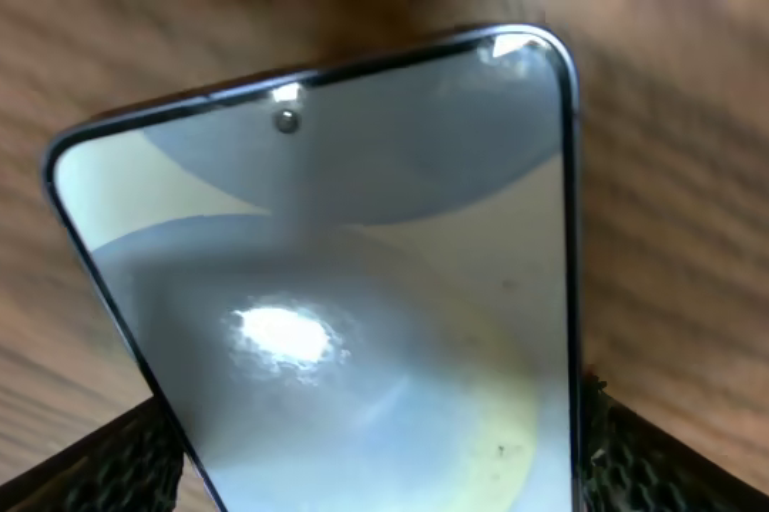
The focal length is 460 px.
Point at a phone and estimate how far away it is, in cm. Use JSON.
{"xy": [333, 285], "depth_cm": 7.4}
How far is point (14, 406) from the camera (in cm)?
9.5
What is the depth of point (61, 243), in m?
0.079
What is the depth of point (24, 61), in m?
0.066
